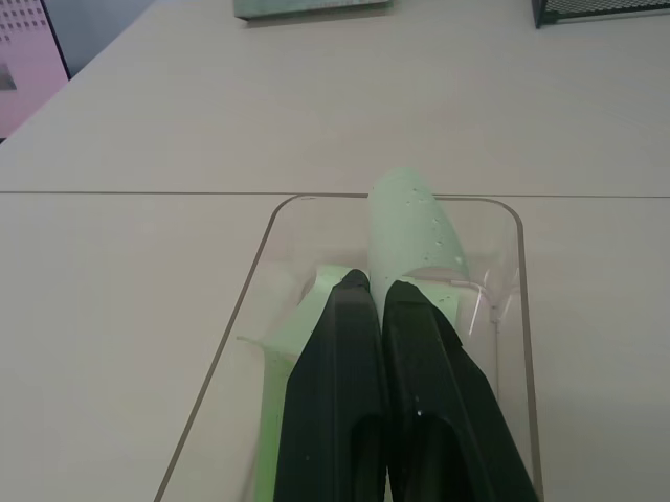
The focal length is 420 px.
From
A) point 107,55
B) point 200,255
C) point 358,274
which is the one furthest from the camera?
point 107,55

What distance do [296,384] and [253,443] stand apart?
12.1cm

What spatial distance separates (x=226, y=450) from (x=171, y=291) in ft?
0.333

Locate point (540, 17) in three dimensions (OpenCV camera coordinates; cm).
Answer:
(19.6, -22.8, 38.5)

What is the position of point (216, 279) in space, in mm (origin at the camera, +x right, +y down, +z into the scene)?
(-67, 14, 234)

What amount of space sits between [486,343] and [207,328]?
5.38 inches

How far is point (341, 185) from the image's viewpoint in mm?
275

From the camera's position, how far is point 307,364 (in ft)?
0.222

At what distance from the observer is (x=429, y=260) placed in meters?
0.086

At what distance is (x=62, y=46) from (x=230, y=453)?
827 millimetres

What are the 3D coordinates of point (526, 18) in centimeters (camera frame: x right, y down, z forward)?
(18.7, -23.3, 39.5)

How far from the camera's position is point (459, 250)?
9.1 cm

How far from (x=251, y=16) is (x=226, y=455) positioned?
479 mm

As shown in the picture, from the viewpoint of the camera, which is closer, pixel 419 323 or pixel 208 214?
pixel 419 323

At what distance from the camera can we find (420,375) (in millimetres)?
62

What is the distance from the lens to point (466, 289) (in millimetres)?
208

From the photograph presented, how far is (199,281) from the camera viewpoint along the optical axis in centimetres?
23.5

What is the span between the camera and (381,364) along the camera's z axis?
65mm

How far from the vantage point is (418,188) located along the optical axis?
11.4 cm

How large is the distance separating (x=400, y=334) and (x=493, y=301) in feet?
0.487

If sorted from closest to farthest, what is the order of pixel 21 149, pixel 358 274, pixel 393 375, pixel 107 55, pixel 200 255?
1. pixel 393 375
2. pixel 358 274
3. pixel 200 255
4. pixel 21 149
5. pixel 107 55
